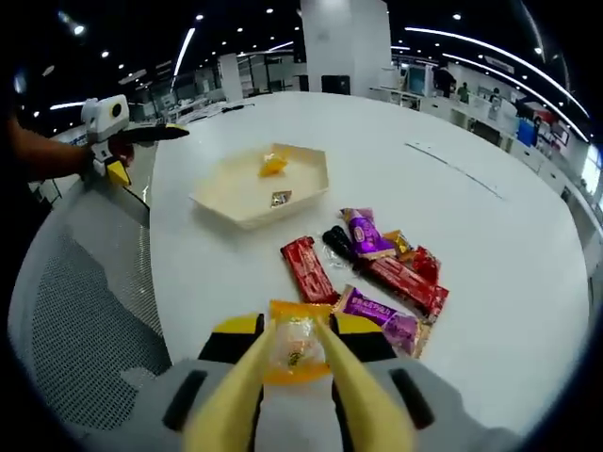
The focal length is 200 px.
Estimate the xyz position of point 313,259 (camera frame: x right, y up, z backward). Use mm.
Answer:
(14, -30, -186)

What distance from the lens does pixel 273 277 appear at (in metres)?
0.192

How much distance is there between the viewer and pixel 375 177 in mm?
306

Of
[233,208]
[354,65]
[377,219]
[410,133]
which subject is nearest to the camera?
[377,219]

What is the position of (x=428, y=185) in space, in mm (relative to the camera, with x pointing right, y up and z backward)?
(224, 74, -284)

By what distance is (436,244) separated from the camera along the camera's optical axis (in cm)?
19.7

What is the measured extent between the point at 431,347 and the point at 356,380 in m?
0.134

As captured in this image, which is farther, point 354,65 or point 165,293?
point 354,65

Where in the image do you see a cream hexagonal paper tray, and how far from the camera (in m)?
[230,200], 0.287 m

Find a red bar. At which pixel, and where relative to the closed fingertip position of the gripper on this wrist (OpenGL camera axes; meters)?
(304, 268), offset (-0.005, 0.018, -0.053)

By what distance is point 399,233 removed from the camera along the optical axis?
0.201 m

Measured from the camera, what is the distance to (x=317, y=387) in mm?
114

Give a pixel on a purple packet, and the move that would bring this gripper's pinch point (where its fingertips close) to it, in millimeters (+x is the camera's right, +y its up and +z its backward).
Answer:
[365,234], offset (57, 49, -67)

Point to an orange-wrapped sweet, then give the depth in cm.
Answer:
(273,165), 31.6 cm

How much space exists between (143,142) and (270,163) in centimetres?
24.8

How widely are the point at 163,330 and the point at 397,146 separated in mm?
545

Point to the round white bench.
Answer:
(491, 245)

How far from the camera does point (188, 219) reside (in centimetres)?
27.2

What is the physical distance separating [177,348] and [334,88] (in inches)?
119.13

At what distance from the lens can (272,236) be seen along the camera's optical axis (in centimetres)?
23.1

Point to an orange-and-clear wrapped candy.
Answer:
(294,346)

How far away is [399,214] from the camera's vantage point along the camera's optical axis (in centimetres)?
24.0

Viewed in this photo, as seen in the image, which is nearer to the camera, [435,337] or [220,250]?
[435,337]
